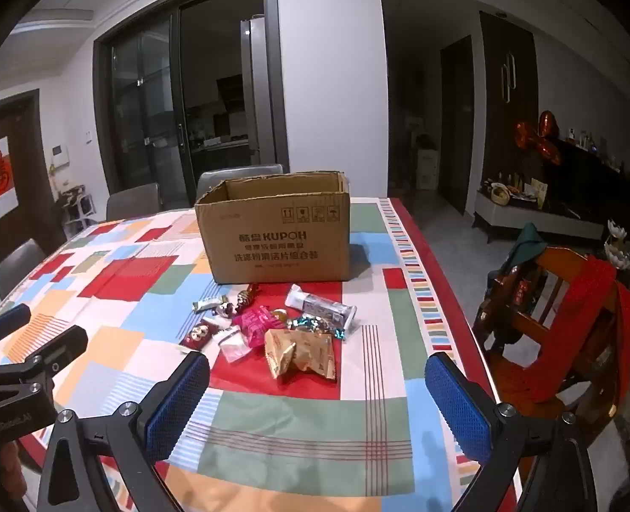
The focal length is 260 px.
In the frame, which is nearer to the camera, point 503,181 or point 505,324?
point 505,324

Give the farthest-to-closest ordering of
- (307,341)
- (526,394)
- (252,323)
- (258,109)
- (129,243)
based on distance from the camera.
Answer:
(258,109) > (129,243) > (526,394) > (252,323) > (307,341)

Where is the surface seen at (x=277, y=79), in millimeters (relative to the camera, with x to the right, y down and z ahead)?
(-219, -1026, 1252)

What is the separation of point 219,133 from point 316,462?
430.8 centimetres

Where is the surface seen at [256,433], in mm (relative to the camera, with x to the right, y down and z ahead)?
(-59, 173, 210)

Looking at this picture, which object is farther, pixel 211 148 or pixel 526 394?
pixel 211 148

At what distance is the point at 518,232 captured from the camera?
6.595 feet

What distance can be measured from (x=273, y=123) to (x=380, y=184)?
0.751 metres

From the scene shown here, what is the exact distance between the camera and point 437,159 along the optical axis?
124.89 inches

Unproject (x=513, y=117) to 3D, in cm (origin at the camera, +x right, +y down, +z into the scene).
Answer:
(185.1, -135.6, 167.1)

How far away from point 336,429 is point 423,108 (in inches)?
156.18

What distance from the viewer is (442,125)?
9.497ft

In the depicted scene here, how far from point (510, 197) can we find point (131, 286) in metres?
2.527

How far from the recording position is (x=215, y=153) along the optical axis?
3419 millimetres

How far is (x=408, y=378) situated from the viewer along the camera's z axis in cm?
25.6

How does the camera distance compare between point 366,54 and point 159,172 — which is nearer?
point 366,54

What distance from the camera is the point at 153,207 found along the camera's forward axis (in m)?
0.930

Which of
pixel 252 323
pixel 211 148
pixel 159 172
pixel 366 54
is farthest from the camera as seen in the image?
pixel 211 148

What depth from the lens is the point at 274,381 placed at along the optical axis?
26.8 centimetres

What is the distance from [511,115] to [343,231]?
2.577 metres

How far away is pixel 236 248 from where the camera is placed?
0.396 meters

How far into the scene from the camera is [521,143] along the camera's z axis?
1725mm

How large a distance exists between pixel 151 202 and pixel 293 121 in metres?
0.906
